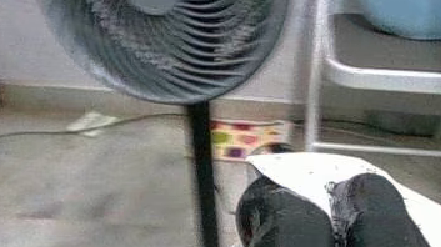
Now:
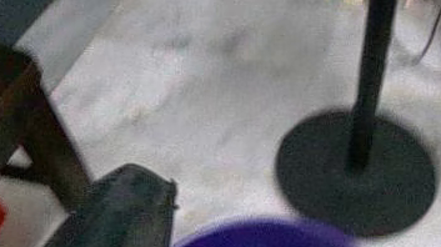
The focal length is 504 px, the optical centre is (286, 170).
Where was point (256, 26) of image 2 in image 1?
[124, 189]
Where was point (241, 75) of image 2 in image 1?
[108, 237]
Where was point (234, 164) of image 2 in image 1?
out of view
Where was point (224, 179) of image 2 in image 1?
out of view
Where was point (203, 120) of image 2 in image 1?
out of view
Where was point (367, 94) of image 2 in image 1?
out of view
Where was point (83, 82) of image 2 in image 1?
out of view
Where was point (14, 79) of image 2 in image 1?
out of view
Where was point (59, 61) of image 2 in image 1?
out of view
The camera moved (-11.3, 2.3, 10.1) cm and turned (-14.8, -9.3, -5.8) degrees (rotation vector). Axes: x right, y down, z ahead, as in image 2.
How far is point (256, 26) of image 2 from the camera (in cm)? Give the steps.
In image 1: (124, 189)
Lens distortion: small
Corrected for the turn = (124, 189) rotated by (14.8, 9.3, 5.8) degrees = (213, 46)
Shift in x = 213 - 256 = -43 px
Pixels from centre = 213 - 286 = -73 px
Depth = (focal length × move right - pixels from centre × move ahead) / shift = (504 × (-11.3) - (-73) × 10.1) / (-43) = (-5695.2 - (-737.3)) / (-43) = -4957.9 / (-43) = 115.3 cm
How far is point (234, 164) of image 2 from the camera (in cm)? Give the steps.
In image 1: out of view, so can't triangulate
Depth by eye ≈ 92.1 cm
